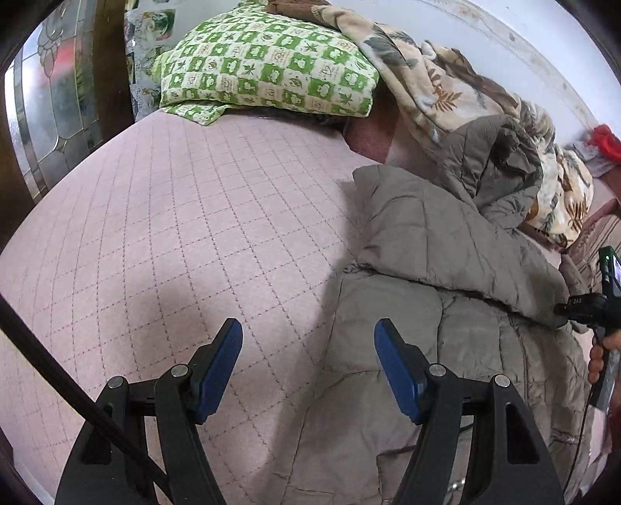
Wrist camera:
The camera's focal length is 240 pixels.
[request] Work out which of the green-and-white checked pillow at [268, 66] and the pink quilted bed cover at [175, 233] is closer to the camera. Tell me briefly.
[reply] It's the pink quilted bed cover.
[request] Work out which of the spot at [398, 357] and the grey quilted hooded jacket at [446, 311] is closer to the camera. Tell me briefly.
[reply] It's the spot at [398, 357].
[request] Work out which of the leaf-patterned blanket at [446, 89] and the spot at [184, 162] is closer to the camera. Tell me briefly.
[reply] It's the spot at [184, 162].
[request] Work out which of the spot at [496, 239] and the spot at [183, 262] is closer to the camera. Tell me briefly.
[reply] It's the spot at [183, 262].
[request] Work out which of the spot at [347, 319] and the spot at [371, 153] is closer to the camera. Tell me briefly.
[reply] It's the spot at [347, 319].
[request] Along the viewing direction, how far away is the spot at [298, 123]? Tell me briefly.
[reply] About 45.5 centimetres.
